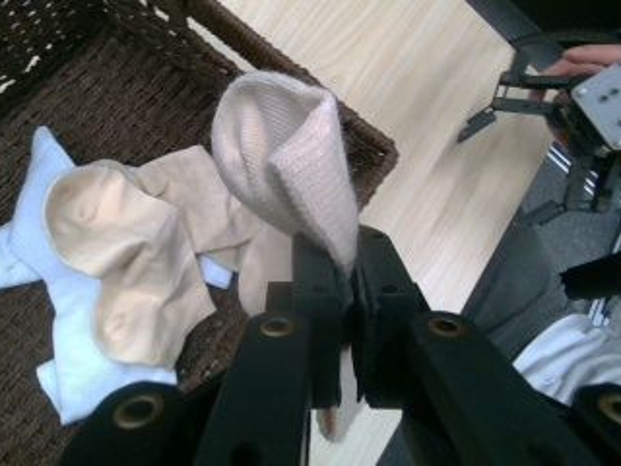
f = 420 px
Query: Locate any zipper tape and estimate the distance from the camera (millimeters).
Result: I don't see any zipper tape in this image.
Query: What's the camera's distance to the white sock at (16,245) (millimeters)? Answer in a sentence.
Result: Relative to the camera, the white sock at (16,245) sits at a depth of 281mm.
